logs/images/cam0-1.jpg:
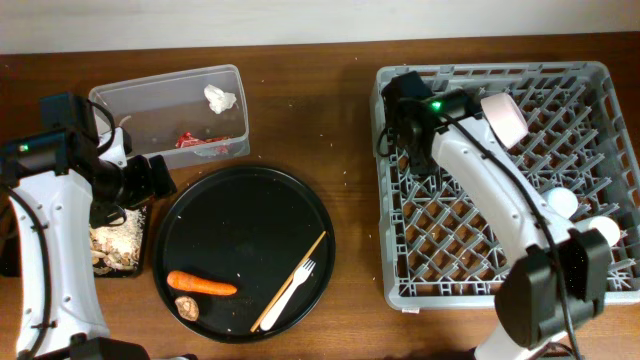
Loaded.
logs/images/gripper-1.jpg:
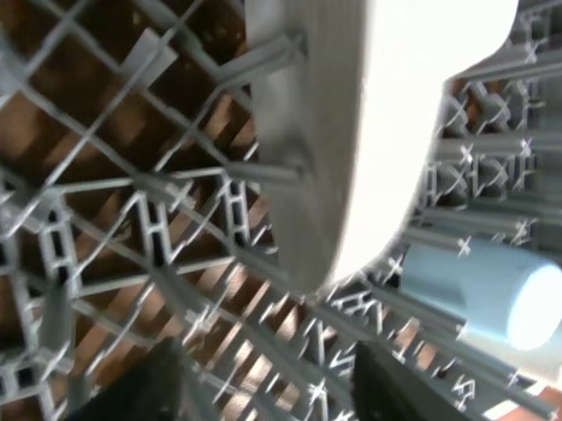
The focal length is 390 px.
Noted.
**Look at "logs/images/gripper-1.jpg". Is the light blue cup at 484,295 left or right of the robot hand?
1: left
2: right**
2: right

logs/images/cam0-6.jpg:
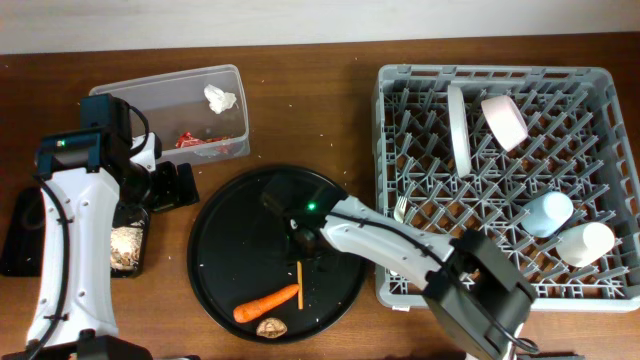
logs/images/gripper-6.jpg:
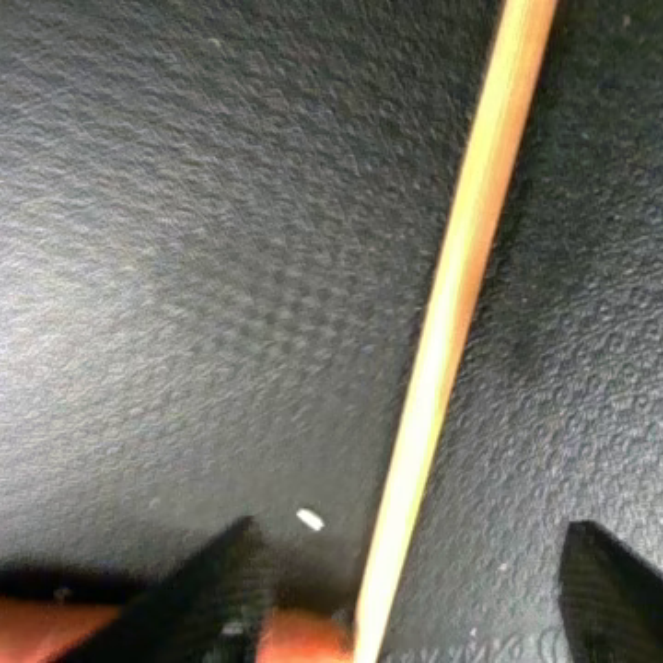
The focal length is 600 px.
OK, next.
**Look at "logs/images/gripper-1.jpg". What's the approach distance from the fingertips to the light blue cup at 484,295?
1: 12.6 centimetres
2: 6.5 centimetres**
1: 12.6 centimetres

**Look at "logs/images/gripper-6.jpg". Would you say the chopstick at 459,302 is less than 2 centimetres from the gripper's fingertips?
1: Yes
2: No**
2: No

